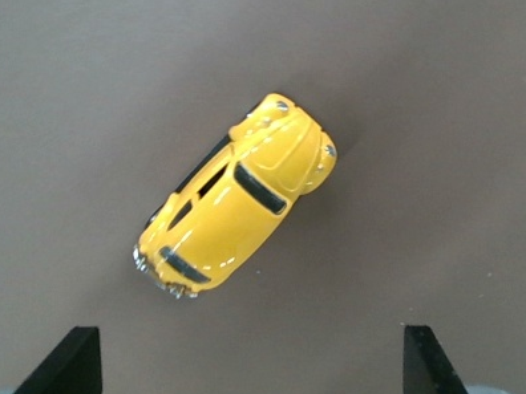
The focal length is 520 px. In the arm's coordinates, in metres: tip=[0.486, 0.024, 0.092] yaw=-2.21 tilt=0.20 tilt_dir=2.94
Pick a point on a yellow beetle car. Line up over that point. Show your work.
Yellow beetle car: pixel (235, 198)
Spot straight below the gripper: (249, 242)
Gap right in the image ≈ -0.006 m
Gap up in the image ≈ 0.021 m
Image right, in the arm's axes = (cos(yaw), sin(yaw)) = (cos(-2.21), sin(-2.21)) = (-0.597, -0.803)
Image up, in the arm's axes = (-sin(yaw), cos(yaw)) = (0.803, -0.597)
Move = gap right * image right + gap up * image up = -0.006 * (-0.597, -0.803) + 0.021 * (0.803, -0.597) = (0.020, -0.008) m
Target = tip + move = (0.486, 0.024) + (0.020, -0.008) = (0.506, 0.016) m
Distance to move = sqrt(0.020^2 + (-0.008)^2) = 0.022 m
Lined up before the move (within 0.02 m)? 0.022 >= 0.02, so no
